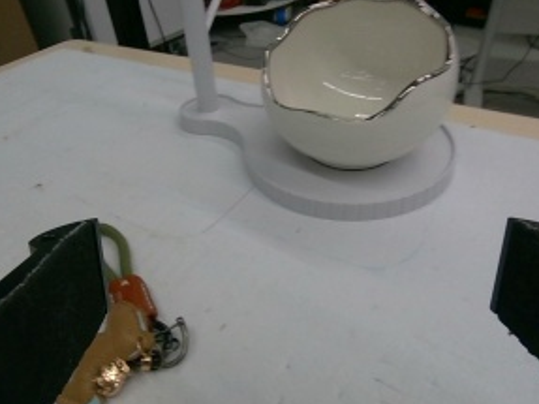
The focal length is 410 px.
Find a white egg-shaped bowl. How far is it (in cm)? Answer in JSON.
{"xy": [359, 76], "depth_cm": 33.3}
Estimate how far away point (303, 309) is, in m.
0.232
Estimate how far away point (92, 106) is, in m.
0.458
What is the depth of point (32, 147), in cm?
39.8
